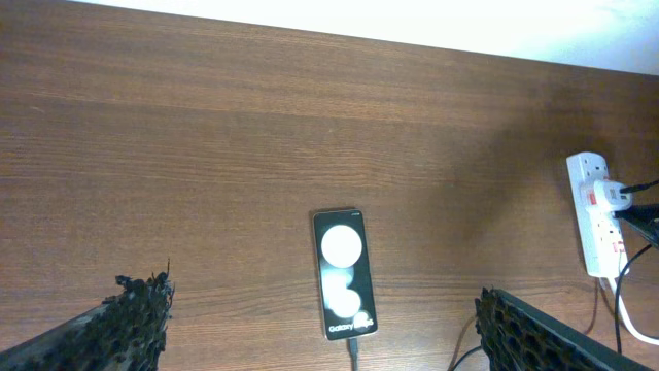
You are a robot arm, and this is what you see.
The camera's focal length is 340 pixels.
**What is the separation between the fingertips and the phone in mm? Reply in plain English.**
366 millimetres, roughly.

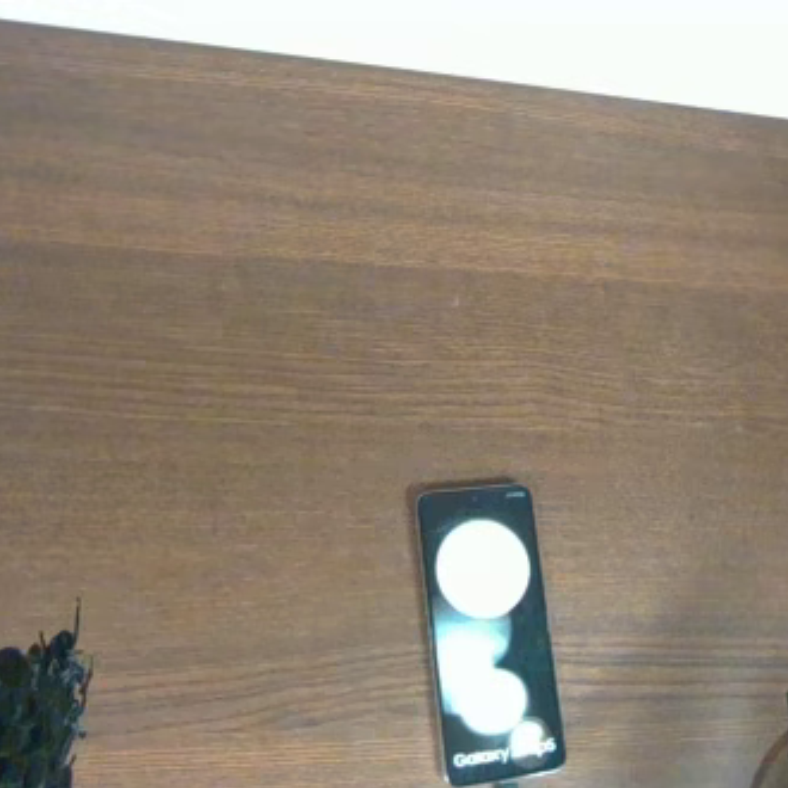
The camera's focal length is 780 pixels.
**What is the separation between the fingertips and the phone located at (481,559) in mm? Reply in plain English.**
366 millimetres, roughly.

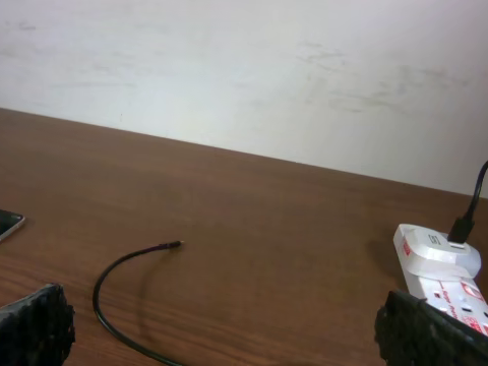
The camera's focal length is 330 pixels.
**What is the separation between the fingertips and the white adapter located at (439,262) in mm? Reply in plain English.**
316 millimetres, roughly.

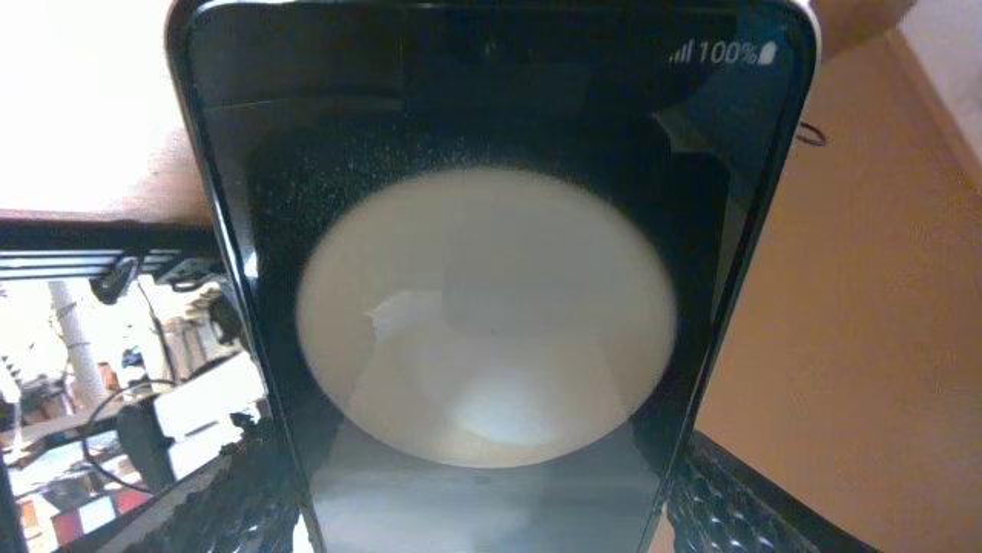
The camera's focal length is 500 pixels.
**What is the separation between the fingertips and the phone in mm? Reply in plain English.**
58 millimetres, roughly.

